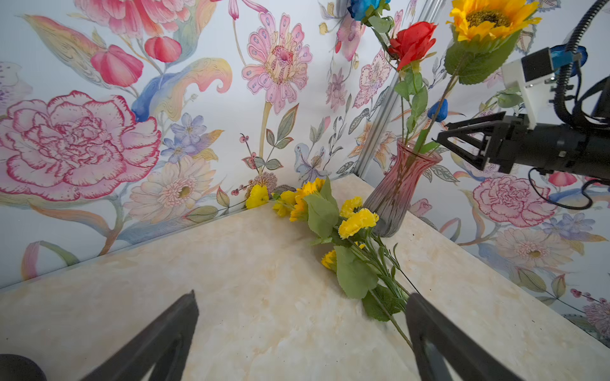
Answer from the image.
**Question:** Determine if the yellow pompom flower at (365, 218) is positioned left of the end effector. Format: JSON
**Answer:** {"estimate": false}

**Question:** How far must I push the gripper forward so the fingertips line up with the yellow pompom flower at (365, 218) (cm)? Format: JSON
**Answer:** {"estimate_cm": 22.4}

